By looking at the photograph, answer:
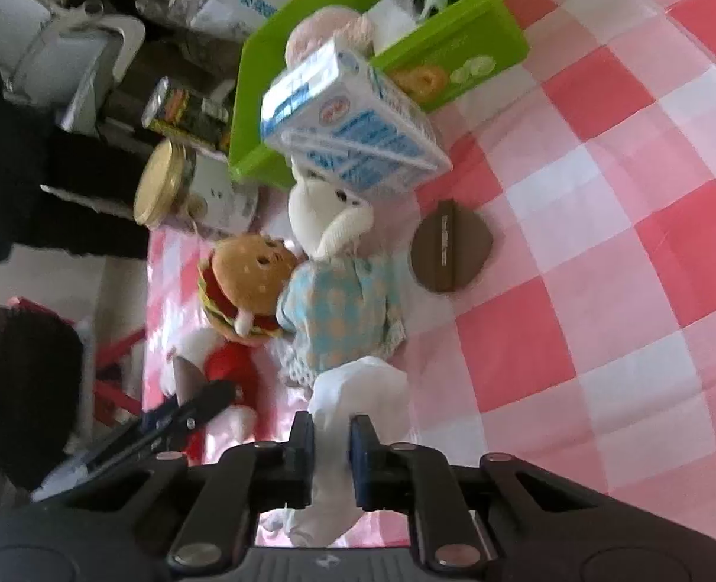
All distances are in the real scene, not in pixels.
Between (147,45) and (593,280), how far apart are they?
6.181 feet

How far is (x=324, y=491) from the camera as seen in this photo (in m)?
0.125

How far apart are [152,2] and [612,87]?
126.9 cm

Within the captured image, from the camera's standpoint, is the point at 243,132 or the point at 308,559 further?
the point at 243,132

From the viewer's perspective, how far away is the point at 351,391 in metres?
0.127

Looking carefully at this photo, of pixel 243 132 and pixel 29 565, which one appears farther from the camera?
pixel 243 132

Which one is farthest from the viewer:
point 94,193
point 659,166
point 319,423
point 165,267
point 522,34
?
point 94,193

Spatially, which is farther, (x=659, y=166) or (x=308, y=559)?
(x=659, y=166)

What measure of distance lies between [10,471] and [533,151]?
115.3 centimetres

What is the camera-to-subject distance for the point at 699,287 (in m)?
0.154

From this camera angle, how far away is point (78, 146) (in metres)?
0.779

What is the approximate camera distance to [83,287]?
163.3 centimetres

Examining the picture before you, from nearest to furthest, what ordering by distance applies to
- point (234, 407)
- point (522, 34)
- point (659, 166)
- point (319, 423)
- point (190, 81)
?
point (319, 423) < point (659, 166) < point (522, 34) < point (234, 407) < point (190, 81)

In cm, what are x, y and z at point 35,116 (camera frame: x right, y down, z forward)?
(-64.9, -37.7, 67.4)

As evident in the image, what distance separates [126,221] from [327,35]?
874mm

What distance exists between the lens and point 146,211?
1.158ft

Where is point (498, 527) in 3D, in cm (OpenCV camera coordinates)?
(2.5, 4.0, 6.5)

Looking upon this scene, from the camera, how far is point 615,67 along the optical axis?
20.2 cm

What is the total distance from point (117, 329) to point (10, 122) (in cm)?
111.9

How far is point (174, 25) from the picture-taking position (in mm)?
1081

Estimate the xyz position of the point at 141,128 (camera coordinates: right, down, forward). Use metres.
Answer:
(-0.678, -0.532, 1.222)

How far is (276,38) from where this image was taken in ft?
1.333

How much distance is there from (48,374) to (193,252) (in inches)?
28.96
